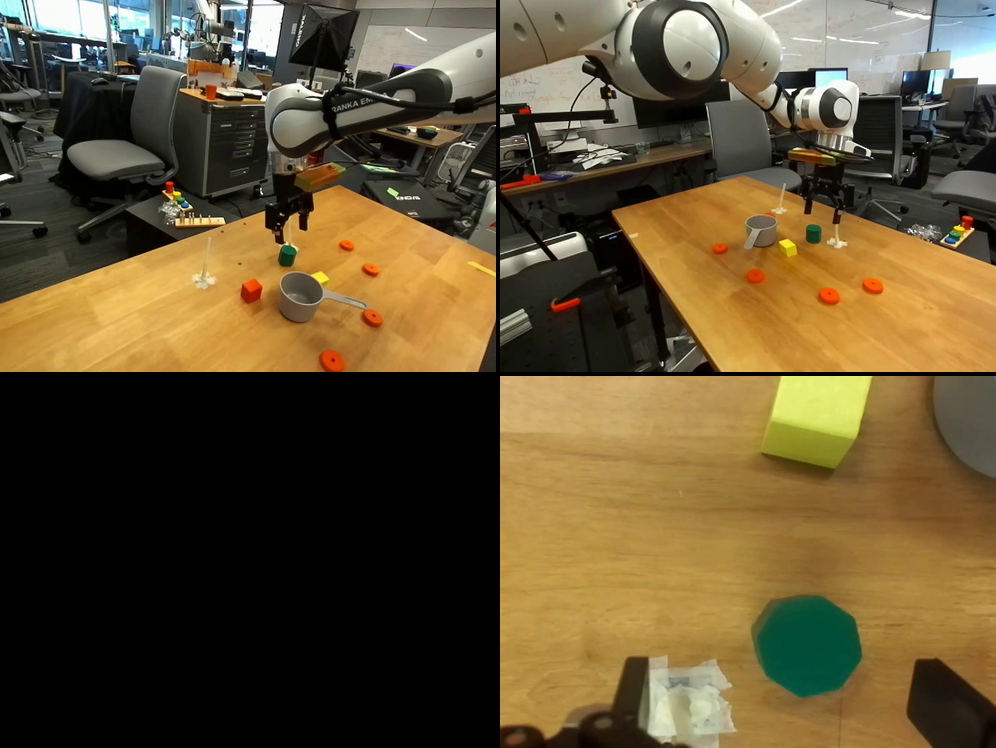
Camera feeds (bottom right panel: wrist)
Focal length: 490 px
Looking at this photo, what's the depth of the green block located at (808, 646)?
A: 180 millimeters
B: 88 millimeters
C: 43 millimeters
A
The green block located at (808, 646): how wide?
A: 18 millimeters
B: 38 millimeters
B
